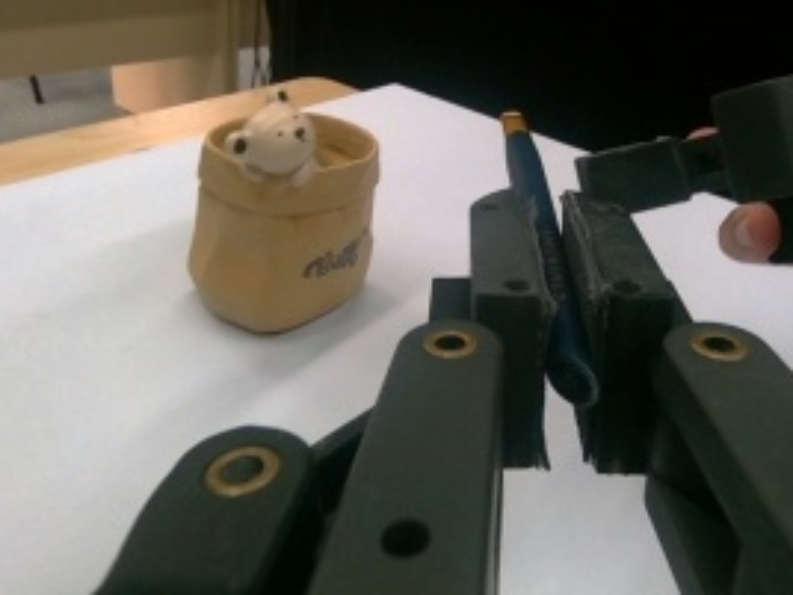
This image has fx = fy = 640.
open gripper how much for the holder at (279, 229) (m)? Just about 0.073 m.
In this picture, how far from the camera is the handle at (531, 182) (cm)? Close to 13.1 cm.
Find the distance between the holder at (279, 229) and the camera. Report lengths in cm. The camera is 26.2 cm from the holder at (279, 229).
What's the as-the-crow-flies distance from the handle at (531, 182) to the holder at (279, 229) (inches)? My estimate is 6.3 in.
